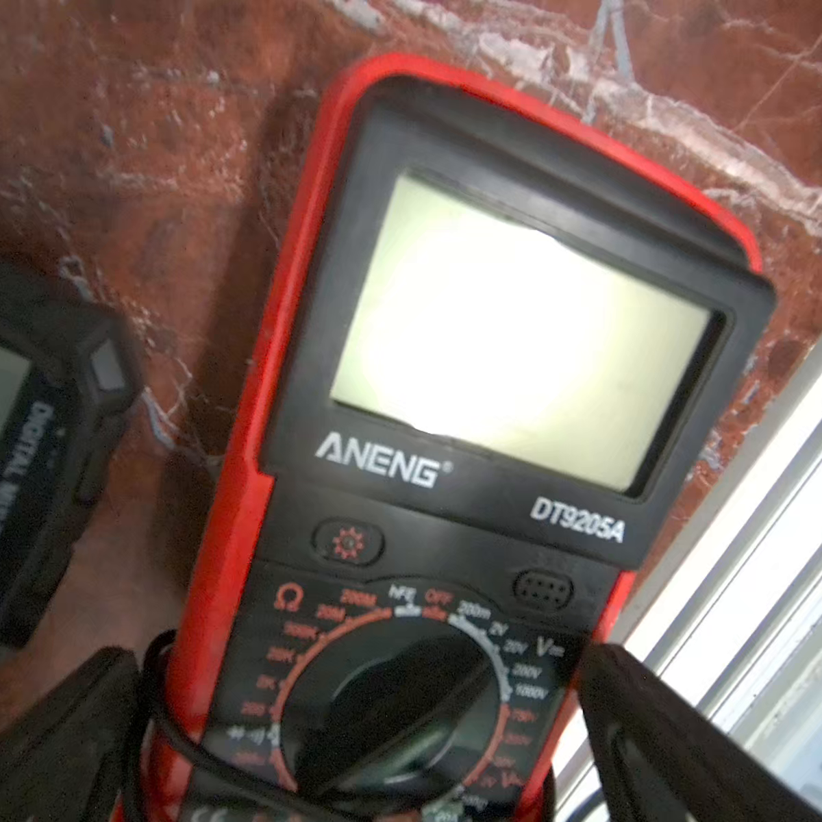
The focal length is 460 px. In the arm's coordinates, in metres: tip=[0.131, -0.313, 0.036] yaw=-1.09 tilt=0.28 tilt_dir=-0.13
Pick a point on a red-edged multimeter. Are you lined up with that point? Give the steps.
Red-edged multimeter: at (519, 309)
Going straight down, the gripper lands at: (358, 669)
Gap right in the image ≈ 0.024 m
Gap up in the image ≈ 0.068 m
Image right, in the arm's axes = (cos(yaw), sin(yaw)) = (cos(-1.09), sin(-1.09)) = (0.462, -0.887)
Image up, in the arm's axes = (-sin(yaw), cos(yaw)) = (0.887, 0.462)
Move = gap right × image right + gap up × image up = 0.024 × (0.462, -0.887) + 0.068 × (0.887, 0.462) = (0.071, 0.010) m
New position = tip + move = (0.131, -0.313) + (0.071, 0.010) = (0.202, -0.303) m
Distance to move = √(0.071² + 0.010²) = 0.072 m
Lined up (within 0.02 m)? 0.072 ≥ 0.02, so no
